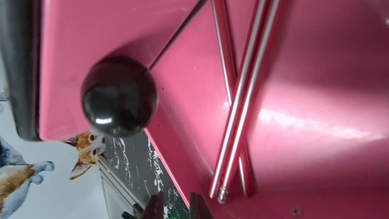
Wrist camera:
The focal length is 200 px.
Sideways, where's the black knob near (120, 96) compared to the fingertips in cm?
Left by 2.1 cm
Per the end effector's camera, does it need to go up or down to point at the black knob near (120, 96)?
Up
